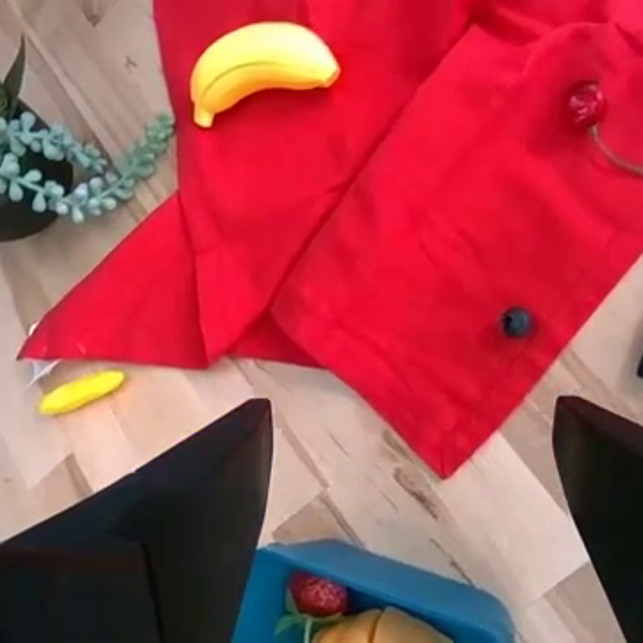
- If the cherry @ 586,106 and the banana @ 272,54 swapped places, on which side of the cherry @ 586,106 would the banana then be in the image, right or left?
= right
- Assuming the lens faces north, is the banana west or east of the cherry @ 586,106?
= west
